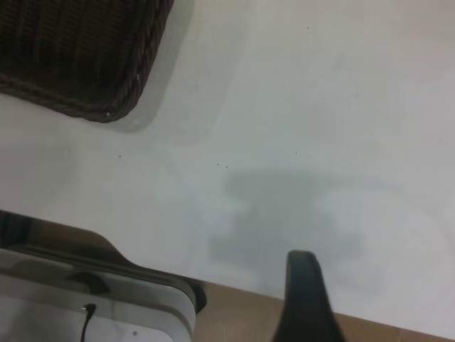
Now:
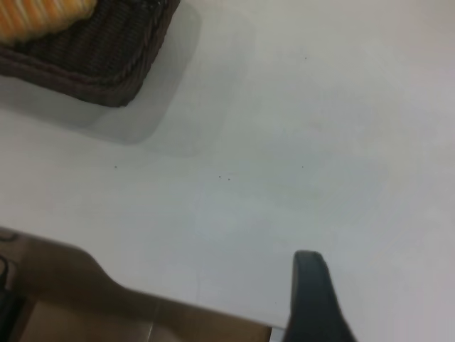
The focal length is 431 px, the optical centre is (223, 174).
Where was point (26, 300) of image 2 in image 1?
hidden
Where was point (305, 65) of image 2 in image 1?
[305, 37]
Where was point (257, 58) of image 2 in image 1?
[255, 30]
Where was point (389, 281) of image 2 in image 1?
[363, 257]
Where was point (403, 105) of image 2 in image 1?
[400, 83]
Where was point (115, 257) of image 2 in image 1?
[128, 241]
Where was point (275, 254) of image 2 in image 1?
[267, 236]
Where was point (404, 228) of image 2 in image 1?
[383, 210]
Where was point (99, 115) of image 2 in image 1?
hidden
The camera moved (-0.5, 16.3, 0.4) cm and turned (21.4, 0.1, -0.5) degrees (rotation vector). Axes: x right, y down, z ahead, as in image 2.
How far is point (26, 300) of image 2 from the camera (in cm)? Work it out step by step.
In image 1: hidden, so can't triangulate
Depth ≈ 130.5 cm
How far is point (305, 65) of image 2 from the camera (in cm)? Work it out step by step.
In image 1: (305, 37)
Lens distortion: small
With the camera's turn undone = (305, 37) rotated by (-21.4, -0.1, 0.5) degrees = (301, 203)
Shift in y = 203 - 65 = 138 px
Pixels from centre = 203 - 174 = 29 px
Depth = (focal length * move down - pixels from centre * move ahead) / shift = (431 * 16.3 - 29 * 0.4) / 138 = (7025.3 - 11.6) / 138 = 7013.7 / 138 = 50.8 cm
